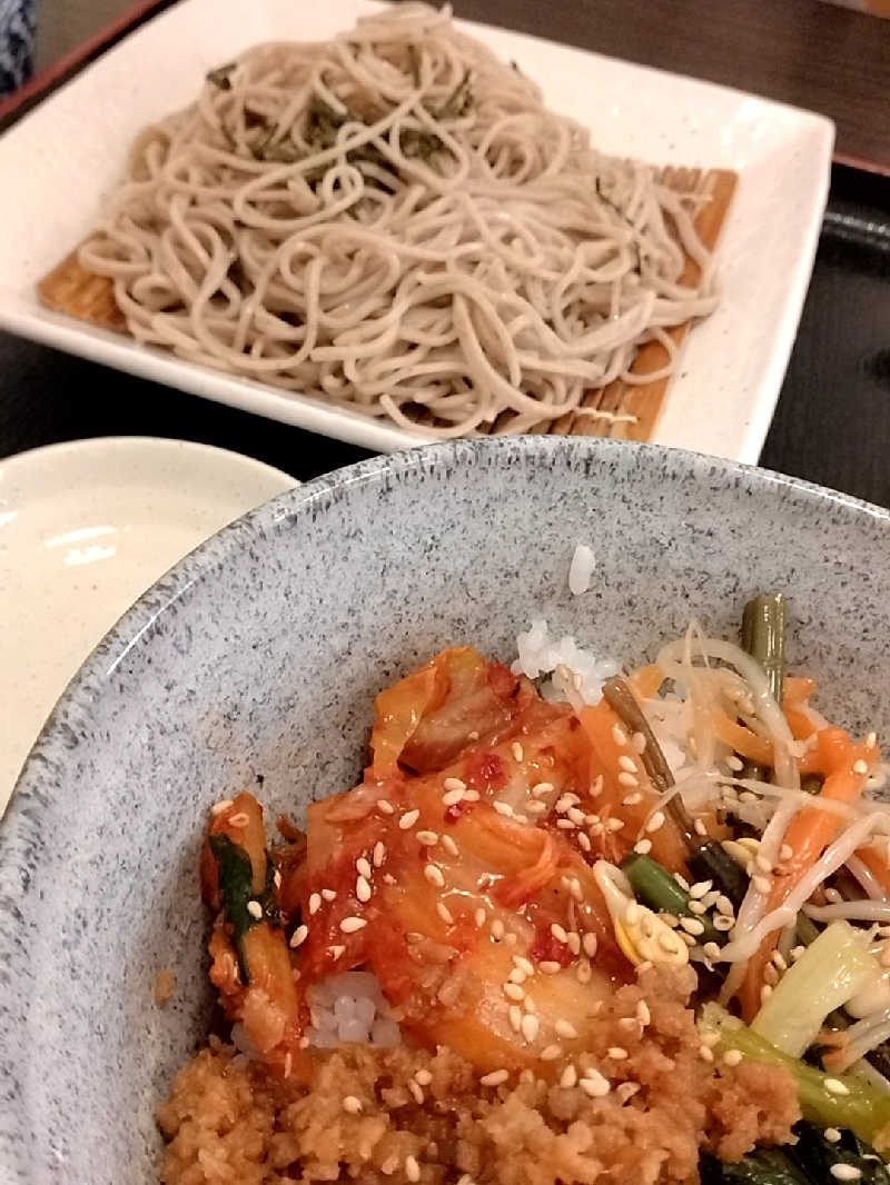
Input: the depth at the shredded carrot at <807, 842>? Measure in inches. Round it.
Output: 10 in
